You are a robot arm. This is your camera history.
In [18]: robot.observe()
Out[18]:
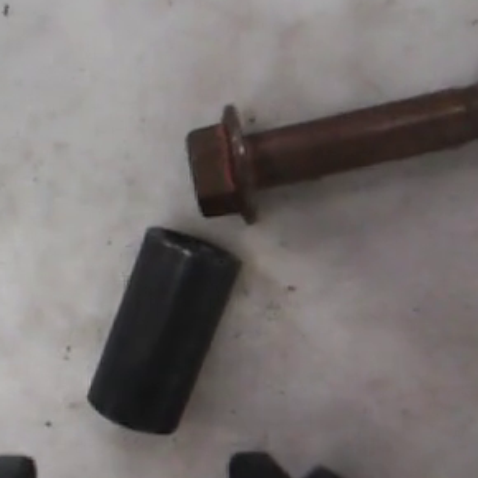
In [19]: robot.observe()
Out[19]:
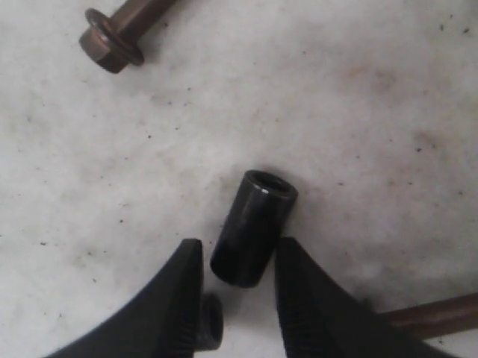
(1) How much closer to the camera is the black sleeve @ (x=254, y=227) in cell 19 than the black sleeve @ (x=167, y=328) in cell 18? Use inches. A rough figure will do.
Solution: 1 inch
